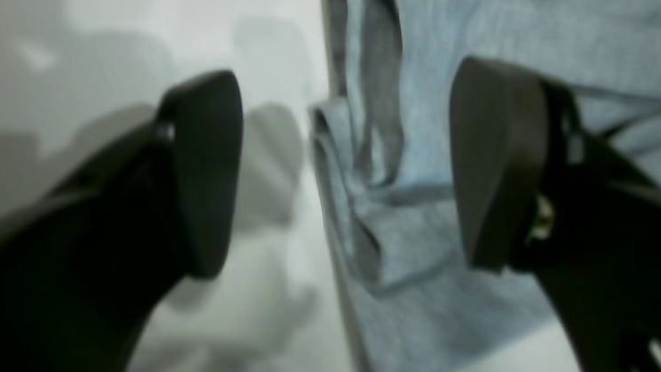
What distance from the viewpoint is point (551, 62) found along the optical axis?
23.7cm

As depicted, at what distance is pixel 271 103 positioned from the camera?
0.188m

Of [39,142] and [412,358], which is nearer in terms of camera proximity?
[39,142]

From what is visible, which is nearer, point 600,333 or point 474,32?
point 600,333

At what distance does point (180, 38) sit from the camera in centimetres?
17.4

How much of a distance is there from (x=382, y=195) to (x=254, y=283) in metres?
0.063

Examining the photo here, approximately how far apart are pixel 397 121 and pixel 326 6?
0.185 feet

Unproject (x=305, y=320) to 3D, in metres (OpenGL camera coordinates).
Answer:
(-0.010, -0.055, -0.206)

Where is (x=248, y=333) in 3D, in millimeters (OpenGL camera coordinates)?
(-31, -57, -197)

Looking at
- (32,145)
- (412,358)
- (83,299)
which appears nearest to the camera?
(83,299)

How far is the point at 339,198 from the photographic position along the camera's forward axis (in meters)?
0.204

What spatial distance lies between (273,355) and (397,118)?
0.109 m

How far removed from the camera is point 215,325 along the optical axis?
0.630ft

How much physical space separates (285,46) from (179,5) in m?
0.041

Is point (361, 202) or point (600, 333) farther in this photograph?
point (361, 202)

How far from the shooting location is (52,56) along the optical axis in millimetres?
162

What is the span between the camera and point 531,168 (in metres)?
0.078

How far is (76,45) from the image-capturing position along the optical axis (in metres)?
0.164

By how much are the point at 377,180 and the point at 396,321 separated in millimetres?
64

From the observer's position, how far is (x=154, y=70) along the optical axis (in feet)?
0.566

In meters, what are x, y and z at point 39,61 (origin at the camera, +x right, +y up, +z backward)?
(-0.095, 0.041, -0.161)

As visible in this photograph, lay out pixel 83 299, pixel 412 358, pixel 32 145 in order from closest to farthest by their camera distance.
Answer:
pixel 83 299, pixel 32 145, pixel 412 358

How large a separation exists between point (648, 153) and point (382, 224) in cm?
17.0
